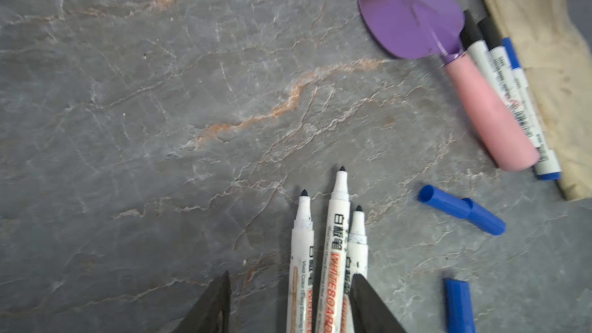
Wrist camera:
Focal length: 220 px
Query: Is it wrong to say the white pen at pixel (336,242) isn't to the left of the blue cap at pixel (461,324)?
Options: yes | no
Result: yes
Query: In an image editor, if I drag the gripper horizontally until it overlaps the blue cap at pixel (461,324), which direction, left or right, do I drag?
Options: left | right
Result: right
